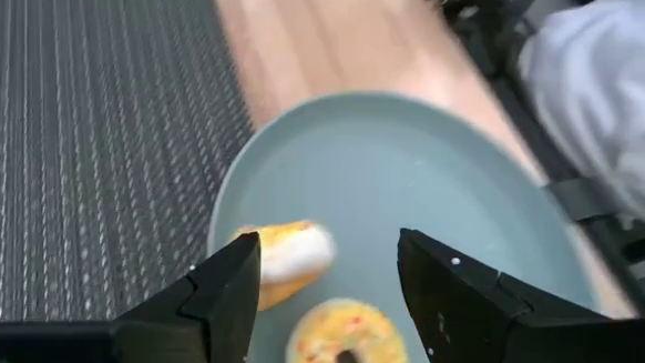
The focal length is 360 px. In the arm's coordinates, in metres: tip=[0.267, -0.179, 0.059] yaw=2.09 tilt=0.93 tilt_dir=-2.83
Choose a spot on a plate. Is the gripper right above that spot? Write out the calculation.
Plate: pixel (368, 163)
Where the gripper would land: (294, 274)
Gap right in the picture ≈ 0.048 m
Gap up in the picture ≈ 0.073 m
Picture right, in the arm's axes = (cos(yaw), sin(yaw)) = (cos(2.09), sin(2.09)) = (-0.496, 0.868)
Picture up, in the arm's axes = (-sin(yaw), cos(yaw)) = (-0.868, -0.496)
Move = gap right * picture right + gap up * picture up = 0.048 * (-0.496, 0.868) + 0.073 * (-0.868, -0.496) = (-0.087, 0.005) m
Target = tip + move = (0.267, -0.179) + (-0.087, 0.005) = (0.180, -0.174) m
Distance to move = sqrt((-0.087)^2 + 0.005^2) = 0.087 m
Lined up (within 0.02 m)? 0.087 >= 0.02, so no
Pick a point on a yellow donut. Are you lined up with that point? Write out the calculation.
Yellow donut: pixel (343, 324)
Where the gripper would land: (294, 274)
Gap right in the picture ≈ 0.021 m
Gap up in the picture ≈ -0.017 m
Picture right, in the arm's axes = (cos(yaw), sin(yaw)) = (cos(2.09), sin(2.09)) = (-0.496, 0.868)
Picture up, in the arm's axes = (-sin(yaw), cos(yaw)) = (-0.868, -0.496)
Move = gap right * picture right + gap up * picture up = 0.021 * (-0.496, 0.868) + (-0.017) * (-0.868, -0.496) = (0.004, 0.027) m
Target = tip + move = (0.267, -0.179) + (0.004, 0.027) = (0.271, -0.152) m
Distance to move = sqrt(0.004^2 + 0.027^2) = 0.027 m
Lined up (within 0.02 m)? 0.027 >= 0.02, so no
